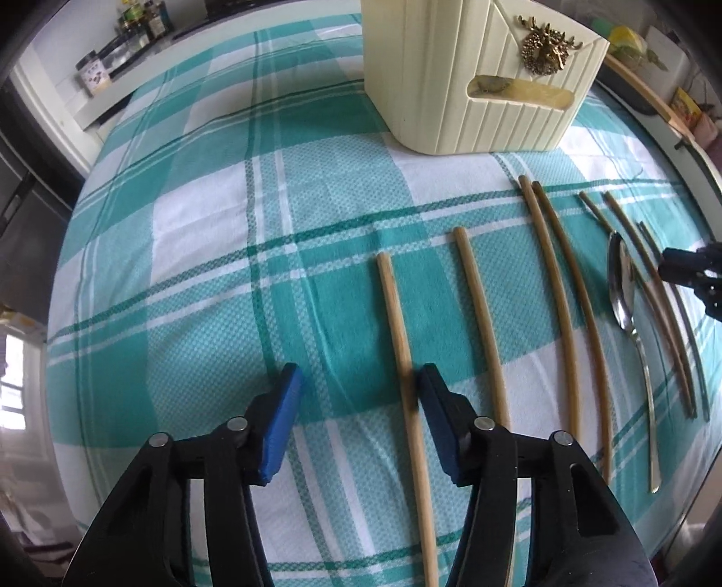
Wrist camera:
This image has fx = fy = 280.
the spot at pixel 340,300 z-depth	138 mm
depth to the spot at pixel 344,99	200 mm
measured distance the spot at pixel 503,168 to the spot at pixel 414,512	220 mm
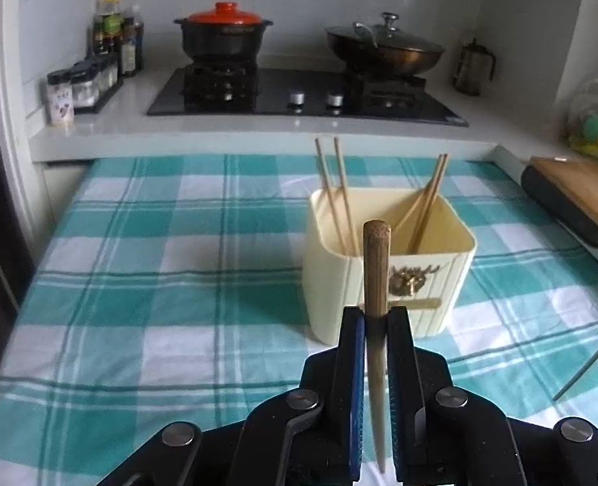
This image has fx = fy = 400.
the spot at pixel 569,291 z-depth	510 mm
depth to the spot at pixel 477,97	1189 mm
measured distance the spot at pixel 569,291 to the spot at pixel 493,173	392 mm
